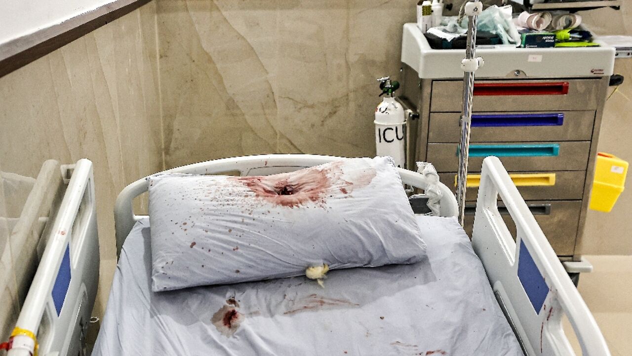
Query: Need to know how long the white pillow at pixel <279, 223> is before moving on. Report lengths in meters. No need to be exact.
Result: 0.63 m
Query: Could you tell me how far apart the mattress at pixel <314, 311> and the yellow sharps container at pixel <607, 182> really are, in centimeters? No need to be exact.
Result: 188 cm
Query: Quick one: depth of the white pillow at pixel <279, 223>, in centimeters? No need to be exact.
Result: 230 cm
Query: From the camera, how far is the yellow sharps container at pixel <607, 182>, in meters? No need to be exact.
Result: 3.68 m
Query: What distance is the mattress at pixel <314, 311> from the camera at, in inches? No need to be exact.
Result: 86 in
